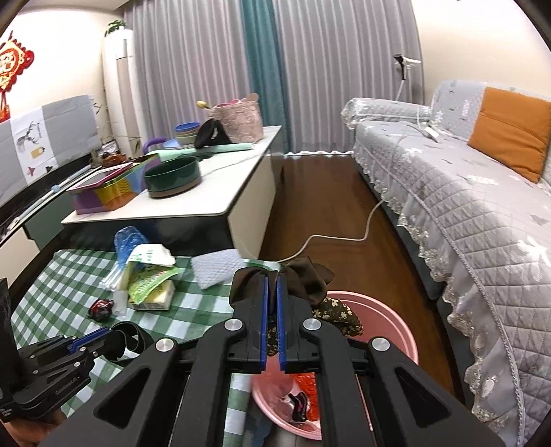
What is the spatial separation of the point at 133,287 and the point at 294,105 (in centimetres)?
208.6

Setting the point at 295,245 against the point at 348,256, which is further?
the point at 295,245

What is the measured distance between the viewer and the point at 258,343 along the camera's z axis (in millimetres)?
72

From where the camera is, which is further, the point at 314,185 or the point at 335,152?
the point at 335,152

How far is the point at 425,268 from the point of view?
1.889ft

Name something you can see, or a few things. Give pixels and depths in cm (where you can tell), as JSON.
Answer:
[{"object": "pink bin", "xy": [398, 338], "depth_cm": 28.2}, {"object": "brown floral cloth", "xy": [338, 311]}]

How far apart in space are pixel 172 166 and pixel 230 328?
21.91 inches

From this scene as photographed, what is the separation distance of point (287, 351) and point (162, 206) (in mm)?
434

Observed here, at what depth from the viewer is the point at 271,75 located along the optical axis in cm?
172.6

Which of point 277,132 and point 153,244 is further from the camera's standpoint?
point 277,132

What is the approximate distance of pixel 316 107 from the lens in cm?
191.2

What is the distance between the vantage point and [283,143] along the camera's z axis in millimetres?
2138

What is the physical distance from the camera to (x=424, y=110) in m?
1.28

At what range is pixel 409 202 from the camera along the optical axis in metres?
0.68

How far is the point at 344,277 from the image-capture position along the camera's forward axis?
0.75m

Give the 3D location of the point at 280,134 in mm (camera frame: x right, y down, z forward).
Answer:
(32, -553, 1293)

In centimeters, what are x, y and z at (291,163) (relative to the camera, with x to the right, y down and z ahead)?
(15.0, -54.9, 197.0)

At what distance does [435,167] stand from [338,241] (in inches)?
20.46
